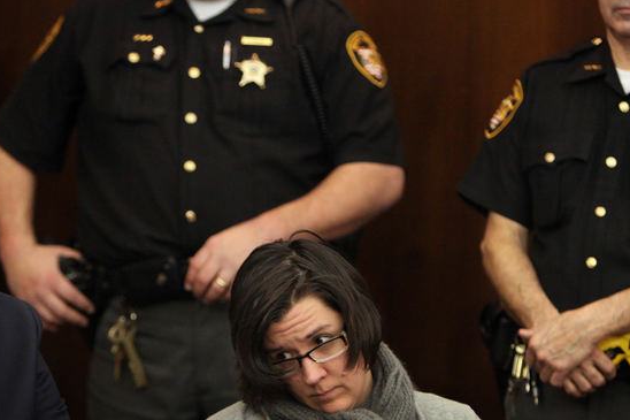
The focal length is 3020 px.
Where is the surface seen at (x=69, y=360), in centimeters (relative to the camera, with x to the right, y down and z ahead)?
(-80, 49, 983)

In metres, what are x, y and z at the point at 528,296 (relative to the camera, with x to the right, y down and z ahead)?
(0.50, 0.20, 7.05)

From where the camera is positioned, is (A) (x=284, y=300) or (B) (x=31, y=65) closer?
(A) (x=284, y=300)

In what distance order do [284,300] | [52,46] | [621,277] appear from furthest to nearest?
[52,46] → [621,277] → [284,300]

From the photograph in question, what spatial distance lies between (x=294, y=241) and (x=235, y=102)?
2.16 m

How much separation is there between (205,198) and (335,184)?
34 cm

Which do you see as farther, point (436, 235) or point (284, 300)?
point (436, 235)

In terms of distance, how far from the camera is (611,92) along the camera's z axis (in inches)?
289

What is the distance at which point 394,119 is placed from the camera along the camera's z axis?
7947mm

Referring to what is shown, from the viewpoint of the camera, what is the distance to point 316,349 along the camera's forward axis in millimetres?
5445

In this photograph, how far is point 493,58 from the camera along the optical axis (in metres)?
9.00

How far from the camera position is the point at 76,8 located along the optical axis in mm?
8333

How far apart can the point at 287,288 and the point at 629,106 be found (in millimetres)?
1978

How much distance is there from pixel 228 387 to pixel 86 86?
1006 mm

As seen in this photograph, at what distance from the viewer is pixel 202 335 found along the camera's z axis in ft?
25.1

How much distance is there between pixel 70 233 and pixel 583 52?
2.91m

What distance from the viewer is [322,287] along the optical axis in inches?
218

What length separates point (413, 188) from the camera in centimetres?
918

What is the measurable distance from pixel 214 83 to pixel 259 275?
2375mm

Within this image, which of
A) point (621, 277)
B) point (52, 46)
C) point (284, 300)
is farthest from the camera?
point (52, 46)

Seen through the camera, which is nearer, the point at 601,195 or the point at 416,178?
the point at 601,195

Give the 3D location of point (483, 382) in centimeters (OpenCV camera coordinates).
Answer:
(50, 51, 900)

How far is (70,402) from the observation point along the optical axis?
32.3 feet
